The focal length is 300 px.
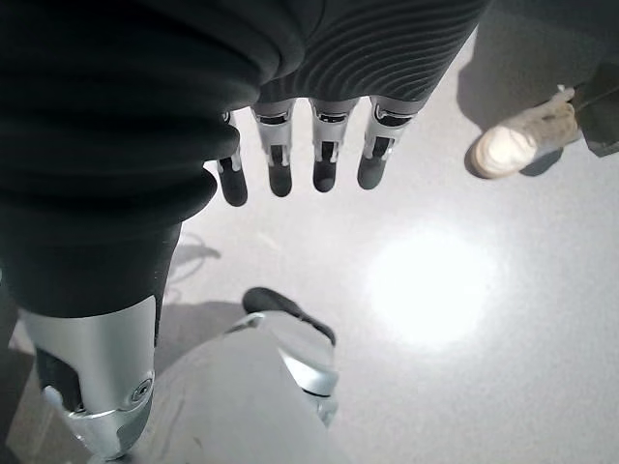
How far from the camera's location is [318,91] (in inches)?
3.38

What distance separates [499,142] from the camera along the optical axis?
0.539 m

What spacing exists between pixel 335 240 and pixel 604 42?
2.333 ft

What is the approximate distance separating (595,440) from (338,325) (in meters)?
0.488

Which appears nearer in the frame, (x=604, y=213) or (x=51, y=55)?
(x=51, y=55)

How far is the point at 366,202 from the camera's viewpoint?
1.948 feet

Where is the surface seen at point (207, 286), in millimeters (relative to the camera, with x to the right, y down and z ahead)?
(-197, 105, 595)

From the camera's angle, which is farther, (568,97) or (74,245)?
(568,97)

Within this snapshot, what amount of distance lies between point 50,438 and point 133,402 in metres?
0.749

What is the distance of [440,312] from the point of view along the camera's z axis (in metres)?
0.554

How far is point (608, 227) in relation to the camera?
21.65 inches

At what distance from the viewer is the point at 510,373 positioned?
532 mm

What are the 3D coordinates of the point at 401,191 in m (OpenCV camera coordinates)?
(0.192, -0.084, 0.590)

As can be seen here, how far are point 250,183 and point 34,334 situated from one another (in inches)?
22.99

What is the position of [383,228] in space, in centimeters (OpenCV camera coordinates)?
(15.4, -1.1, 58.3)

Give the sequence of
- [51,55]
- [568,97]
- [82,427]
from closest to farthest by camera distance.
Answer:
[51,55]
[82,427]
[568,97]

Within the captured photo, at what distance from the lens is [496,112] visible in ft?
1.969

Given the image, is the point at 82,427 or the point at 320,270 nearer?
the point at 82,427

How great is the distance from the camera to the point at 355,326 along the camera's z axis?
22.13 inches

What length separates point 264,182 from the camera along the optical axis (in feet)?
2.022

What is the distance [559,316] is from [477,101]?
443mm

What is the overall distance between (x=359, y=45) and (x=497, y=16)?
0.811 meters

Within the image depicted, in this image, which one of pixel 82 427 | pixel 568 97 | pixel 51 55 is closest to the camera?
pixel 51 55
